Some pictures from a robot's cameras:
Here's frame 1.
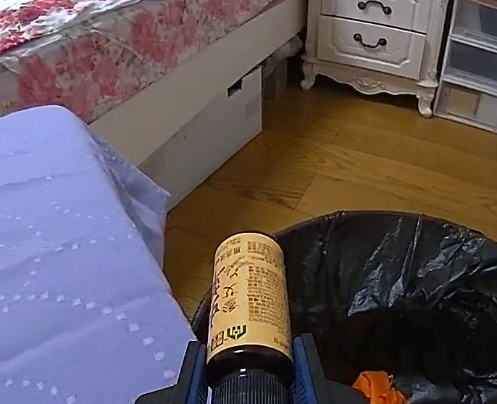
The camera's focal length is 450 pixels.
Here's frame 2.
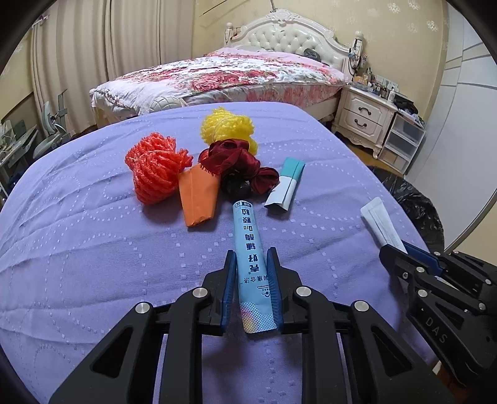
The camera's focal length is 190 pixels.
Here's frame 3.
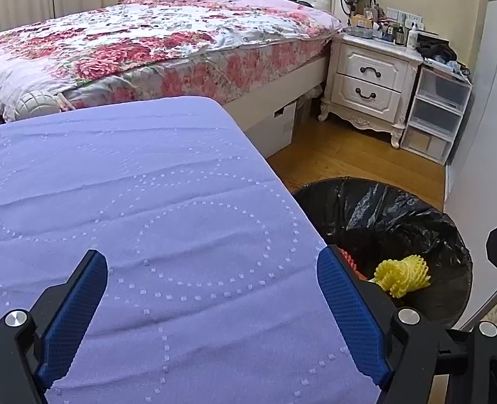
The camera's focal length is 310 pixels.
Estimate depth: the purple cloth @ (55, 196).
About 0.26 metres.
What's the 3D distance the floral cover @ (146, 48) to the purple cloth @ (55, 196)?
About 0.59 metres.
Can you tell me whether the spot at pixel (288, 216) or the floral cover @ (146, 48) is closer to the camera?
The spot at pixel (288, 216).
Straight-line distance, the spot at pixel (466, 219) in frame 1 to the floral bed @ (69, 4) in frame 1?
About 1.12 metres.
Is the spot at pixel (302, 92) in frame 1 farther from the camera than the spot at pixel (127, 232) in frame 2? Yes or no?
Yes.
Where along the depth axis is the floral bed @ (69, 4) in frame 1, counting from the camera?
About 0.69 metres.
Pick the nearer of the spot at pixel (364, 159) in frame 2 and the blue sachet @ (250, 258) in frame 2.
The blue sachet @ (250, 258) in frame 2.
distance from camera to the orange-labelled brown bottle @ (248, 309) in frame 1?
About 0.11 metres.
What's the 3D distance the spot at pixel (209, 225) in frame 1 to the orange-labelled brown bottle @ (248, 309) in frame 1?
About 1.05 metres.
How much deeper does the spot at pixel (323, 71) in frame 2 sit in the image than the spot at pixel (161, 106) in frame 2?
About 0.72 metres.
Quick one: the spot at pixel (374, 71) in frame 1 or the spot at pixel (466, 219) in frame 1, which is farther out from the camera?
The spot at pixel (374, 71) in frame 1.
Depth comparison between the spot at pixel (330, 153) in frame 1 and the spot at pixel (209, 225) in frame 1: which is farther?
The spot at pixel (330, 153) in frame 1.
